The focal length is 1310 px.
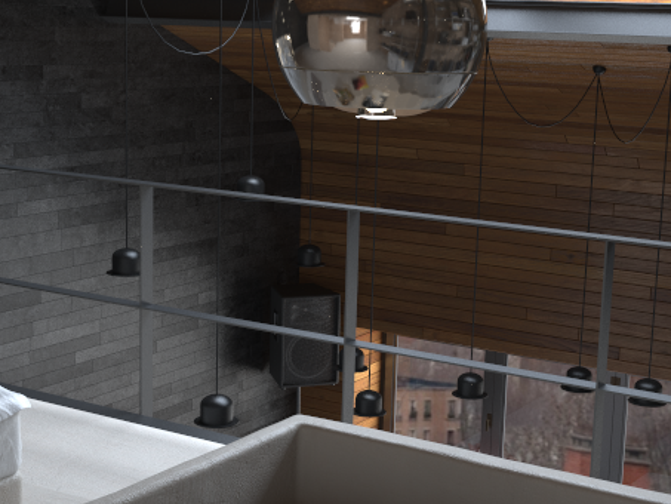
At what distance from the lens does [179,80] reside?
875 cm

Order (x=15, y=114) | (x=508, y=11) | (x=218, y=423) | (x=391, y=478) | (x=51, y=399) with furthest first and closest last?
1. (x=15, y=114)
2. (x=508, y=11)
3. (x=218, y=423)
4. (x=51, y=399)
5. (x=391, y=478)

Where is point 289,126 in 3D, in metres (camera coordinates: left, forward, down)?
(0.34, 9.91, -0.94)

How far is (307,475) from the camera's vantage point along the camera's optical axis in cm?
318

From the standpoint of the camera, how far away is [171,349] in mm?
9000

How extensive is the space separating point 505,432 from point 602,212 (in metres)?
2.07

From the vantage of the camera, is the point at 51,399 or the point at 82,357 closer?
the point at 51,399

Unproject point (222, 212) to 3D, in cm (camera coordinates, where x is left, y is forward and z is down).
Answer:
(80, 932, -28)

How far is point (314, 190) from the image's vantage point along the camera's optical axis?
33.1ft

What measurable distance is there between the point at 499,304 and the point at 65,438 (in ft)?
16.5

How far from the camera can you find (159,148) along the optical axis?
866cm

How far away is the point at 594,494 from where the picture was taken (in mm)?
2782

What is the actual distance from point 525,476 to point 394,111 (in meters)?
2.09

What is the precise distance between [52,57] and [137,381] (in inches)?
89.0

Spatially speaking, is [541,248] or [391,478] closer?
[391,478]

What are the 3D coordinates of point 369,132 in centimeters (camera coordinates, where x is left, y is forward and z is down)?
(-25, 961, -87)

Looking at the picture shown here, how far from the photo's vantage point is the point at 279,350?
31.5 feet

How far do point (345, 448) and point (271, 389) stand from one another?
23.1 ft

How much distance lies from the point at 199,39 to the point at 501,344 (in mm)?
3024

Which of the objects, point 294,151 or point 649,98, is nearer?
point 649,98

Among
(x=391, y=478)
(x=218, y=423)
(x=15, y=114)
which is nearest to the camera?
(x=391, y=478)

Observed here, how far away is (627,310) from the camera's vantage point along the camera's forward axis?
29.0 ft

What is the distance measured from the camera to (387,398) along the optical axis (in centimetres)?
1052
